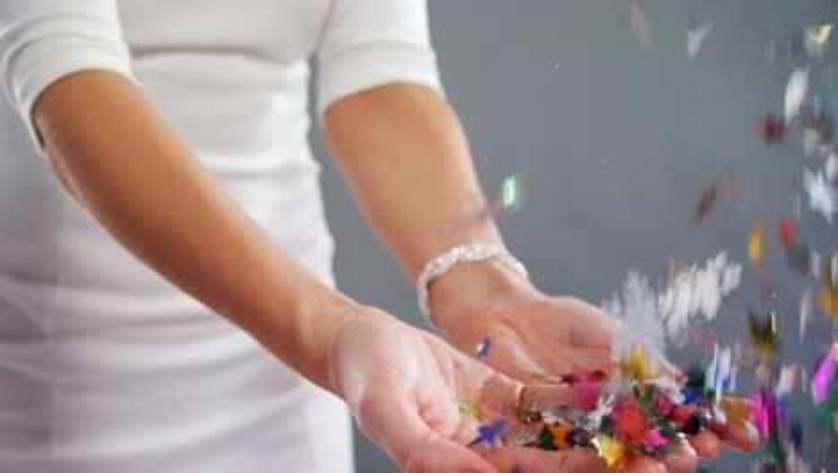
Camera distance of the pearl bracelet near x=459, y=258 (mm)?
912mm.

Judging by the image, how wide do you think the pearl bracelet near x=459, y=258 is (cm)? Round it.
5cm.

